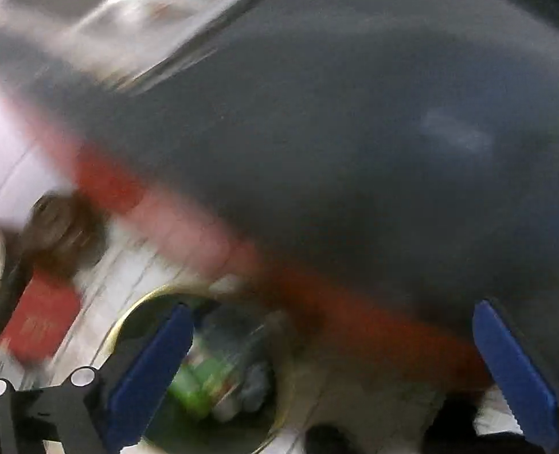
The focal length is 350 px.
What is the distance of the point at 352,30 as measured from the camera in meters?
0.257

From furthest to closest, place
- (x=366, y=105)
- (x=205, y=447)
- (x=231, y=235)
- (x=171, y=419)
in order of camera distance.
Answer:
(x=171, y=419) → (x=205, y=447) → (x=366, y=105) → (x=231, y=235)

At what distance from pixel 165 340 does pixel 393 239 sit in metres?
0.133

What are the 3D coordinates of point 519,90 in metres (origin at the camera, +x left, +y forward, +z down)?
(-0.208, 0.238, -0.119)

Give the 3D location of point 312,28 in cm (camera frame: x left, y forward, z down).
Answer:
(-2.3, 25.7, -16.4)

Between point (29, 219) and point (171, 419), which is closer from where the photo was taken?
point (171, 419)

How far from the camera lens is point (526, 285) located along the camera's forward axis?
17.4cm

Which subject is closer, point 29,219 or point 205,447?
point 205,447

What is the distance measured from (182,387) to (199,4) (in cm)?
65.2

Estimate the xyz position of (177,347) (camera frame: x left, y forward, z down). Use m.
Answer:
(0.033, 0.104, 0.038)

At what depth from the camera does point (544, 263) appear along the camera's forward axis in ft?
0.586

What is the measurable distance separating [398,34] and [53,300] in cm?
93.8

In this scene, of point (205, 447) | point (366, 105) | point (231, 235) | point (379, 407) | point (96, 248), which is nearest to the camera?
point (231, 235)

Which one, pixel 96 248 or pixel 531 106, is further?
pixel 96 248

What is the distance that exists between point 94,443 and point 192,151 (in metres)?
0.179

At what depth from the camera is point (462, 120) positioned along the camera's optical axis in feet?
0.724

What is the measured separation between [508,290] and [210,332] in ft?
1.613

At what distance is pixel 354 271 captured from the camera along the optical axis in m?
0.178

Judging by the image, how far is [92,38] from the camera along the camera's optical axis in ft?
0.805

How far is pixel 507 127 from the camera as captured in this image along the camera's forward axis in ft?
0.723

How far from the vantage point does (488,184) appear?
0.200 meters

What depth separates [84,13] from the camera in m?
0.498

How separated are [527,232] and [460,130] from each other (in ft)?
0.281
